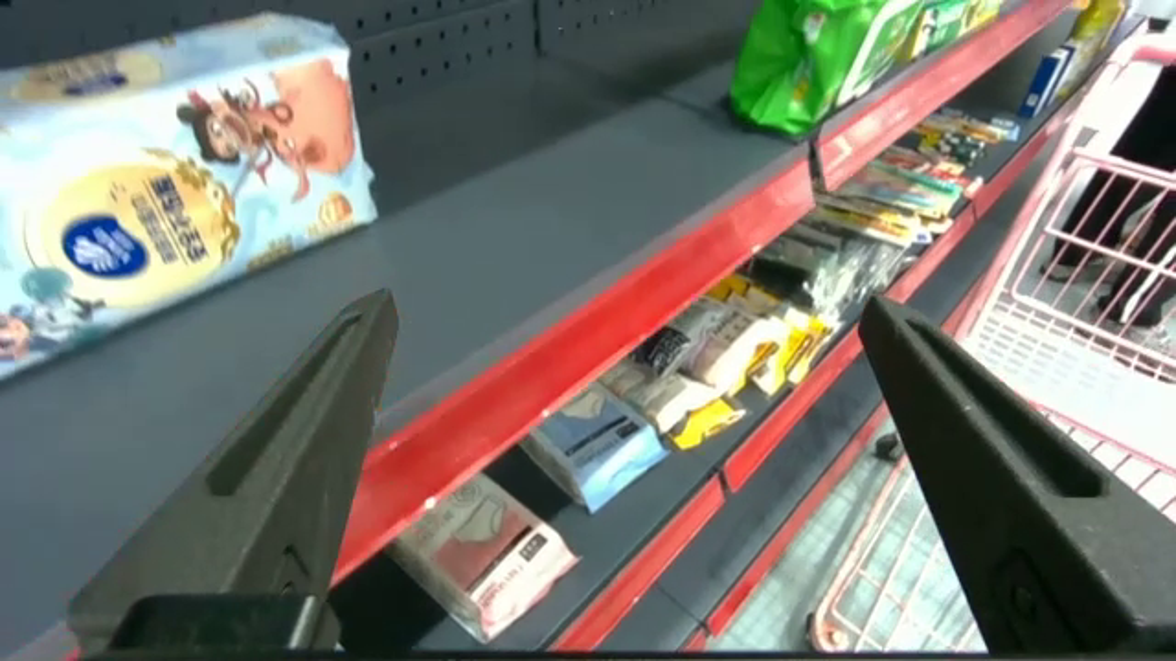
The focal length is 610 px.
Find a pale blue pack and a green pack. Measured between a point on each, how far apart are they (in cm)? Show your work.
Pale blue pack: pixel (186, 171), depth: about 27.9 cm
Green pack: pixel (822, 44), depth: about 41.6 cm
Gap in the image plane: about 36.8 cm
Depth gap = 41.6 - 27.9 = 13.7 cm
Total distance = sqrt(gap in the image plane^2 + depth gap^2) = sqrt(36.8^2 + 13.7^2) = 39.3 cm
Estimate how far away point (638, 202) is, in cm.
38.8
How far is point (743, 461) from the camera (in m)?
0.754
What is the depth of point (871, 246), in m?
0.962
